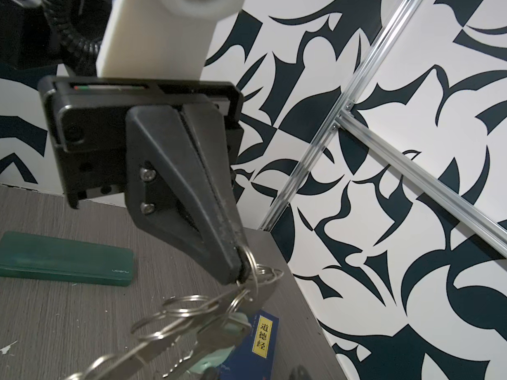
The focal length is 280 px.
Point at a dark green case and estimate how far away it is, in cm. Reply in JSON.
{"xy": [29, 256], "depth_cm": 43.7}
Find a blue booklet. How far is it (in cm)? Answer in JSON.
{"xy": [246, 368], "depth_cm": 49.6}
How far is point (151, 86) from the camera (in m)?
0.138
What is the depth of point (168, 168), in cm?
12.0
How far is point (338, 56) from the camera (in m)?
0.701
